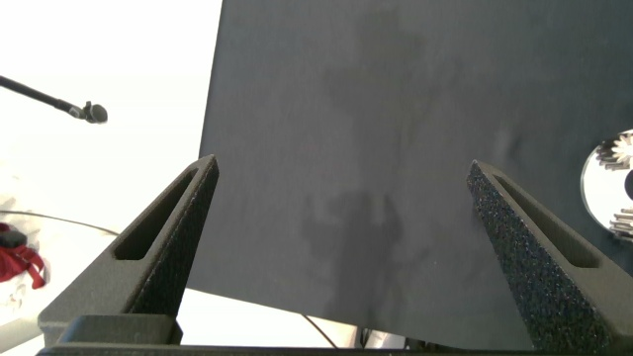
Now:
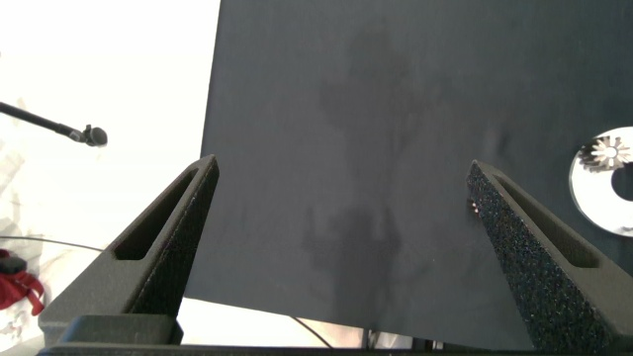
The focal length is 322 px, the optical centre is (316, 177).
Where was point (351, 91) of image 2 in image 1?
[359, 83]
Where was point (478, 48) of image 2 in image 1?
[494, 43]
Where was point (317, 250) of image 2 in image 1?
[318, 246]
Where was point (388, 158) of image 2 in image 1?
[394, 155]
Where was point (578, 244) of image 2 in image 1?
on the gripper
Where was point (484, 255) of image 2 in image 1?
[487, 257]
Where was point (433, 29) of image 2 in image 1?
[448, 20]
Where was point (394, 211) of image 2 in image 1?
[398, 209]
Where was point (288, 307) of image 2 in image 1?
[287, 300]
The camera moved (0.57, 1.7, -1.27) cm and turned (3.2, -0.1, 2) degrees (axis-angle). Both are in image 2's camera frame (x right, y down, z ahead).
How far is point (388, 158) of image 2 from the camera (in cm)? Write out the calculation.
Same point in image 1: (394, 155)
Lens distortion: small
With the camera's turn undone = (394, 155) rotated by (-3.2, 0.1, -2) degrees = (394, 170)
Parallax in y = 170 - 158 = 12 px
Pixels from centre = 170 - 177 = -7 px
Depth = (focal length * move down - pixels from centre * move ahead) / parallax = (322 * 1.7 - (-7) * (-1.27)) / 12 = (547.4 - 8.89) / 12 = 538.51 / 12 = 44.9 cm
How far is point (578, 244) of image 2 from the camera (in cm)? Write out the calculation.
Same point in image 1: it moves with the camera, so can't triangulate
Depth: about 8.4 cm
